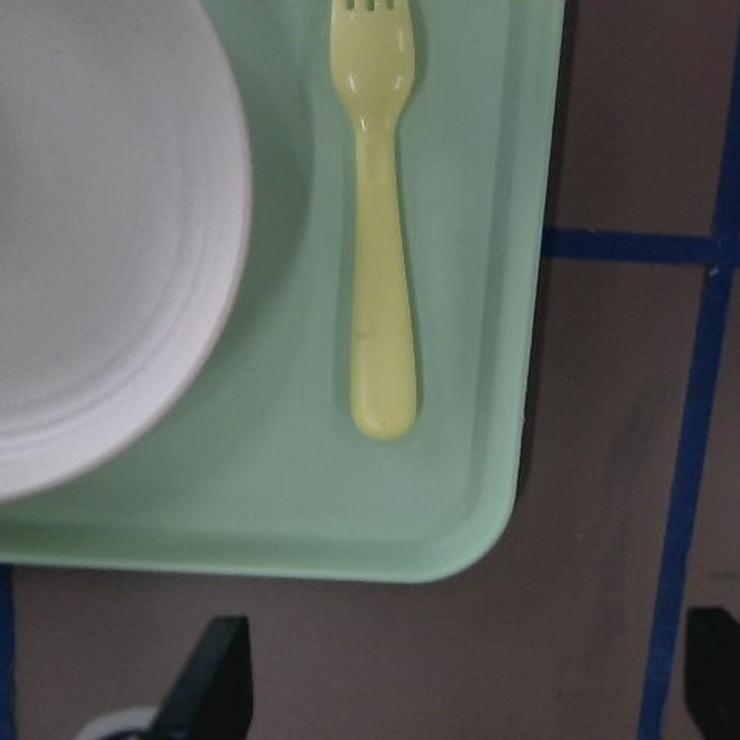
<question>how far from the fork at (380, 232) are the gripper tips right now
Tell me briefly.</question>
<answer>It's 0.124 meters.</answer>
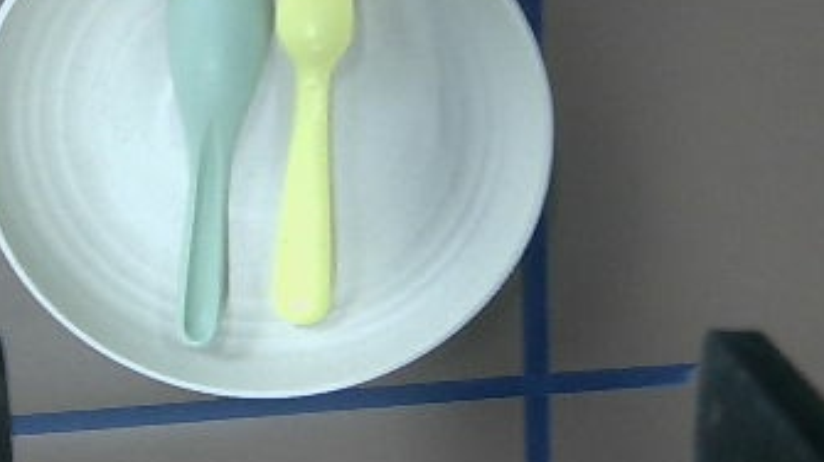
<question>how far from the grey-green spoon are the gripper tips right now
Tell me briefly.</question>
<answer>It's 0.248 meters.</answer>
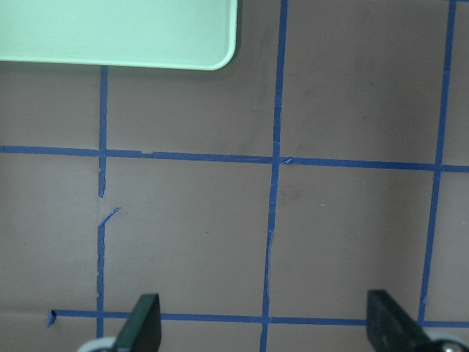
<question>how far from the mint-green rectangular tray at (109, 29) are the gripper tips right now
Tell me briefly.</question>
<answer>It's 0.429 meters.</answer>
